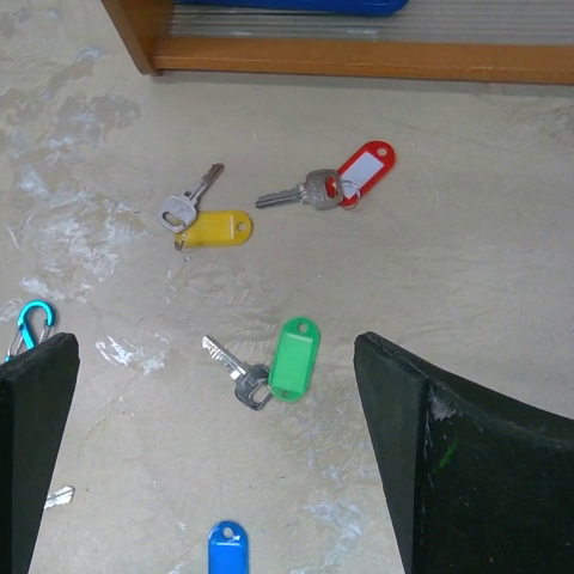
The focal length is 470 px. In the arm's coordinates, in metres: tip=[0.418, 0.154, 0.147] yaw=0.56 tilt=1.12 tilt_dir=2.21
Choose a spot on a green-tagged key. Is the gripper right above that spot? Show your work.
Green-tagged key: at (288, 377)
Spot straight below the gripper: (256, 368)
Gap right in the picture ≈ 0.018 m
Gap up in the picture ≈ -0.005 m
Picture right, in the arm's axes = (cos(yaw), sin(yaw)) = (cos(0.56), sin(0.56)) = (0.847, 0.531)
Picture up, in the arm's axes = (-sin(yaw), cos(yaw)) = (-0.531, 0.847)
Move = gap right * picture right + gap up * picture up = 0.018 * (0.847, 0.531) + (-0.005) * (-0.531, 0.847) = (0.018, 0.005) m
Goal = tip + move = (0.418, 0.154) + (0.018, 0.005) = (0.436, 0.159) m
Length of the move = sqrt(0.018^2 + 0.005^2) = 0.019 m
Lined up (within 0.02 m)? 0.019 < 0.02, so yes
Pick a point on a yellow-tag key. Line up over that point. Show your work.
Yellow-tag key: at (214, 227)
Spot straight below the gripper: (256, 368)
Gap right in the picture ≈ -0.024 m
Gap up in the picture ≈ 0.087 m
Picture right, in the arm's axes = (cos(yaw), sin(yaw)) = (cos(0.56), sin(0.56)) = (0.847, 0.531)
Picture up, in the arm's axes = (-sin(yaw), cos(yaw)) = (-0.531, 0.847)
Move = gap right * picture right + gap up * picture up = -0.024 * (0.847, 0.531) + 0.087 * (-0.531, 0.847) = (-0.067, 0.061) m
Goal = tip + move = (0.418, 0.154) + (-0.067, 0.061) = (0.351, 0.215) m
Length of the move = sqrt((-0.067)^2 + 0.061^2) = 0.091 m
Lined up before moving (within 0.02 m)? 0.091 >= 0.02, so no
